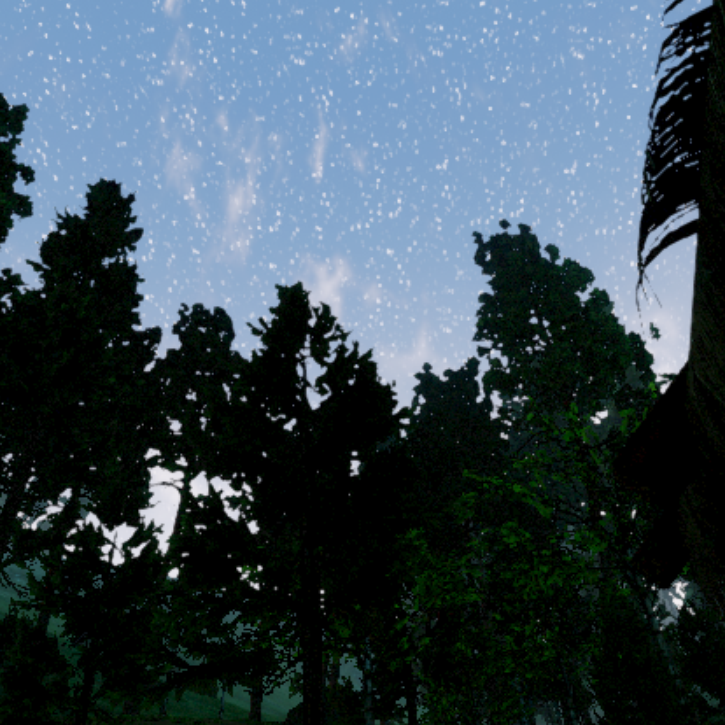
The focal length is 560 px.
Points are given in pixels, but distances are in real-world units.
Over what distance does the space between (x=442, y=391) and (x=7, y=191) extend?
160ft

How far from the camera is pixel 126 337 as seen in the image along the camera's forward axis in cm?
3918

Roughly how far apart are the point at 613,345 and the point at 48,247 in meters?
48.9

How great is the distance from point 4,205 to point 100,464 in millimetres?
15531

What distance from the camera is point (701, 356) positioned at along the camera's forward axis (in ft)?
6.40

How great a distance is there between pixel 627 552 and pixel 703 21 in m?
24.2

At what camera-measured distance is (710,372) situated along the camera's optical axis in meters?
1.92

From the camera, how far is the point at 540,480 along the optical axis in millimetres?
21068

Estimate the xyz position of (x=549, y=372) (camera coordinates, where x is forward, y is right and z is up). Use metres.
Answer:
(53.95, 18.47, -0.69)

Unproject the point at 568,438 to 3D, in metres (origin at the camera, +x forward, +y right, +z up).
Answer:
(24.38, 9.14, -3.22)

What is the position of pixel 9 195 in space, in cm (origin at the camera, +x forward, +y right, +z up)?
(3531, -2158, 1053)

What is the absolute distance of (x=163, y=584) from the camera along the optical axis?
652 inches

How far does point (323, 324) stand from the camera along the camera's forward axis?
11542 mm

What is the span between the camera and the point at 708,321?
5.70ft

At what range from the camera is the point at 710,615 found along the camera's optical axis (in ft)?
165

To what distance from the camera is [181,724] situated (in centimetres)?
2571
